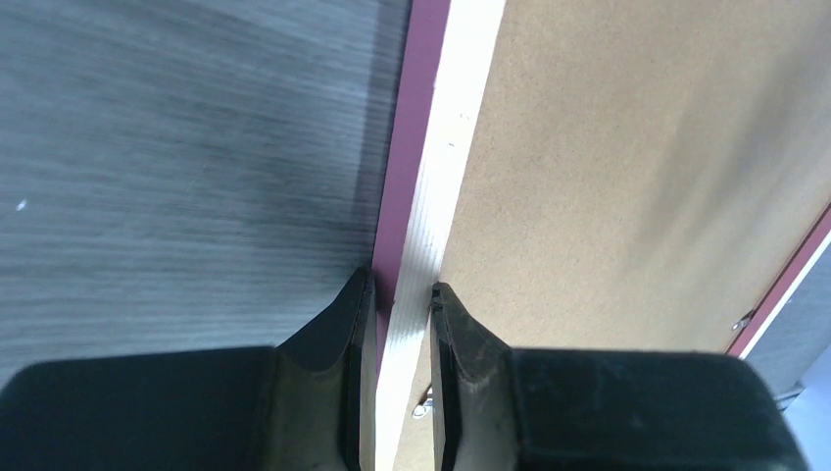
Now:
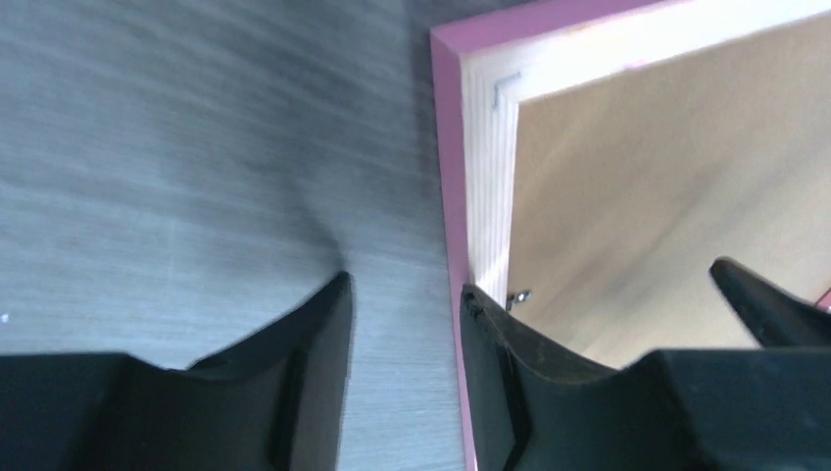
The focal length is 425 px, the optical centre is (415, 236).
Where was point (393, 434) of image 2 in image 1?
hidden
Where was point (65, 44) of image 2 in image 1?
out of view
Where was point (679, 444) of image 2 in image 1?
on the gripper
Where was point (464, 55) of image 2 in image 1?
out of view
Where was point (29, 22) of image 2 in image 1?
out of view
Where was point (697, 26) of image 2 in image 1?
out of view
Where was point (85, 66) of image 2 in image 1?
out of view
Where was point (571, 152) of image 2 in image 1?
out of view
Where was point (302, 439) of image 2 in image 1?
on the gripper
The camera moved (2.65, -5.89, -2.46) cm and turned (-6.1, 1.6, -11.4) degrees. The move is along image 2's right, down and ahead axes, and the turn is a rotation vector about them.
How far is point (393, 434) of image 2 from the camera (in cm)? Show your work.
In image 1: hidden, so can't triangulate
Depth ≈ 26.1 cm
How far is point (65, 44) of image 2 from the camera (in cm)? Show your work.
In image 1: out of view, so can't triangulate
Depth ≈ 8.2 cm
